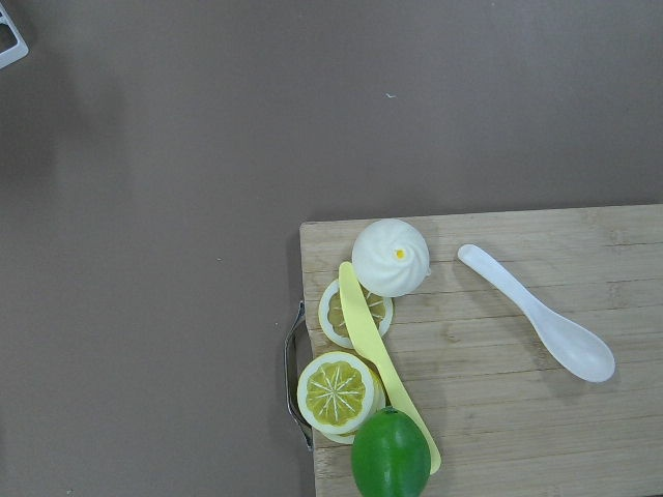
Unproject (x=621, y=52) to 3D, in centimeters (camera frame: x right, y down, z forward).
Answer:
(26.5, -18.3, 44.0)

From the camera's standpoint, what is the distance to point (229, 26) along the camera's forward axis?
0.411 meters

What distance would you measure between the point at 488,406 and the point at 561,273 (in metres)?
0.125

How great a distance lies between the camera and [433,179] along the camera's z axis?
0.413 metres

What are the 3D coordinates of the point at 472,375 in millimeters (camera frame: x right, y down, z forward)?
(112, 98, 383)

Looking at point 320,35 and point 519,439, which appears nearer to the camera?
point 519,439

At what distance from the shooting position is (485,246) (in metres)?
0.395

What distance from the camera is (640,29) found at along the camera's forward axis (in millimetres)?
444

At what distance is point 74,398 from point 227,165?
21.7 centimetres

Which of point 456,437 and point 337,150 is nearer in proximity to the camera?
point 456,437

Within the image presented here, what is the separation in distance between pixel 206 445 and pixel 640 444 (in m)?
0.348

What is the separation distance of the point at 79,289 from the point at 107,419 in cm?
10.3

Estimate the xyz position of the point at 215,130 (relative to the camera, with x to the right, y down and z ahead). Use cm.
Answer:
(-9.6, -10.0, 40.1)

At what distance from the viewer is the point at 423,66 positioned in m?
0.422

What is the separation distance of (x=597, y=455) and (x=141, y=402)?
0.363 meters

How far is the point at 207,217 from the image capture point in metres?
0.392

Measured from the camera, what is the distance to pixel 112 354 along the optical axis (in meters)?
0.374

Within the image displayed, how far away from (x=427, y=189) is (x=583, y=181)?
141 mm

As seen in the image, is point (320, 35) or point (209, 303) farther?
point (320, 35)

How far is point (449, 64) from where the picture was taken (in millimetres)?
425

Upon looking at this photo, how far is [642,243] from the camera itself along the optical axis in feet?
1.337
